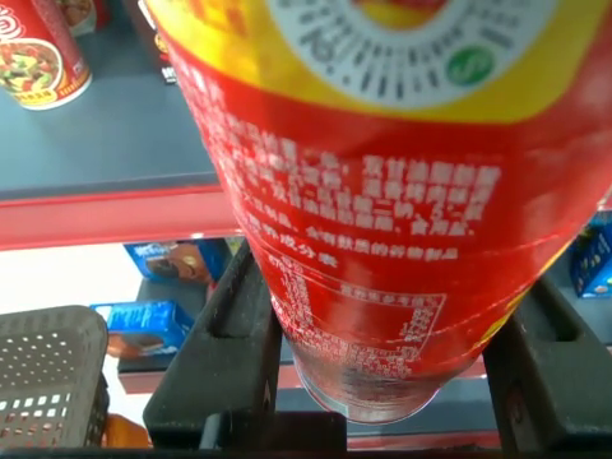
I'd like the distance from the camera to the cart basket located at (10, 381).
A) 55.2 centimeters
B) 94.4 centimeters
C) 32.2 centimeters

C

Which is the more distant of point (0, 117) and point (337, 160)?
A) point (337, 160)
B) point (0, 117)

B

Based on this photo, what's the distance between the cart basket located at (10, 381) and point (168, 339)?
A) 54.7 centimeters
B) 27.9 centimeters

B

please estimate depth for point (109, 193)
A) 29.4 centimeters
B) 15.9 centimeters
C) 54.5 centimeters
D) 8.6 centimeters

A

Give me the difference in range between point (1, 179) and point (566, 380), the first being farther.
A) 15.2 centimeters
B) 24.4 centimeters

B

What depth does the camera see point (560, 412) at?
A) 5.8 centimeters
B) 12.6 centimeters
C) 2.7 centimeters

A

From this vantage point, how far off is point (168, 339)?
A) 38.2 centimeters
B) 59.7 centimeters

B

